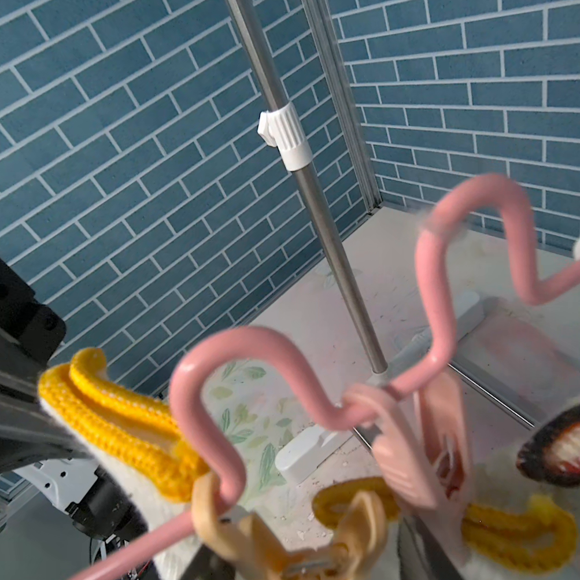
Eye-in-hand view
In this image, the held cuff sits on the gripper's left.
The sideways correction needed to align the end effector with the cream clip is 5 millimeters left.
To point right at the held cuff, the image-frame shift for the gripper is up.
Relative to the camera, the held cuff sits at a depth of 108 millimeters.
